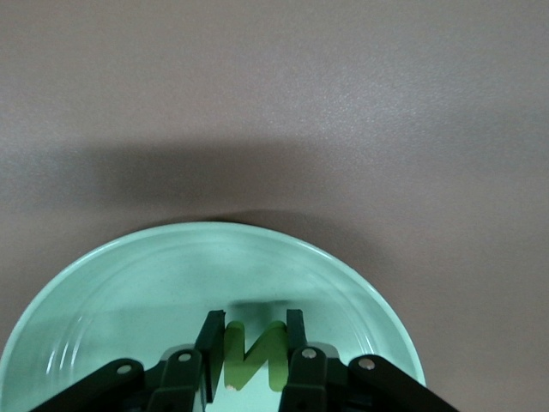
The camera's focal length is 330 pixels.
What's the camera depth reading for the surface at [452, 143]? No need to be exact. Answer: 155 millimetres.
So how far away from us is the surface at [356, 277] in this picture? No need to be exact. Answer: 139 millimetres.
Depth ordering question: the surface at [118, 393] in front of the surface at [401, 39] relative to the camera? Return a boolean. Answer: True
